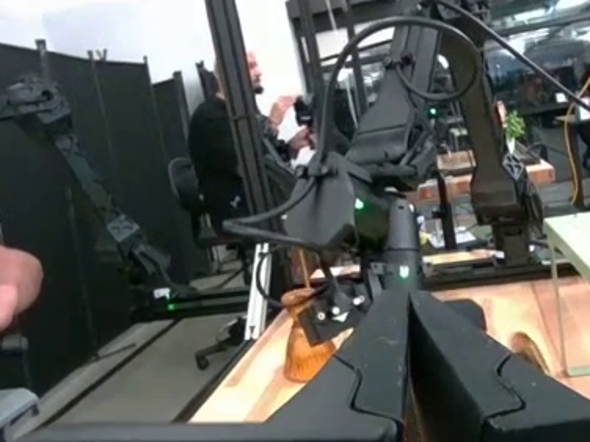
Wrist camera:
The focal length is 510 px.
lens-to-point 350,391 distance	6.4 cm.
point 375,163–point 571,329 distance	28.4 cm.
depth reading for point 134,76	370.8 cm.
